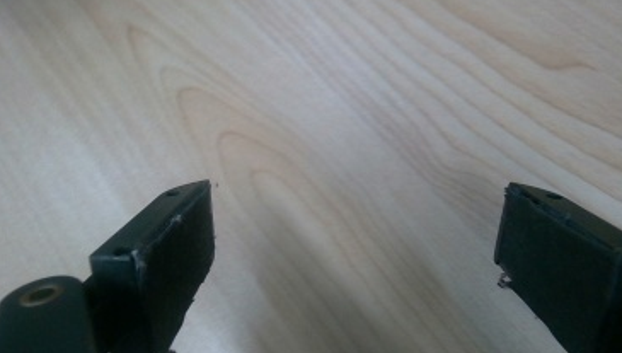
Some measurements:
What is the direct line distance between the spot at (576, 294) and the spot at (150, 52) (centimeters)? Leave out the unit.
Answer: 17.6
Which is nearest the camera out of the spot at (104, 111) and the spot at (600, 347)?
Answer: spot at (600, 347)
please estimate depth for the spot at (348, 62)
Use centimeters. Leave out the unit.
Answer: 15.8
The spot at (290, 251) is how far from the camera (centimeters)? Leave out the unit.
Answer: 13.2
distance from the spot at (600, 347) to the spot at (513, 91) (centimeters)? Leave out the unit.
Answer: 11.0
From this vantage point, how far off is the spot at (513, 91) (centimeters)? Leave out the unit.
Answer: 14.7
From the camera, how far is the spot at (150, 52) (centimeters)? Leave out the unit.
Answer: 16.8
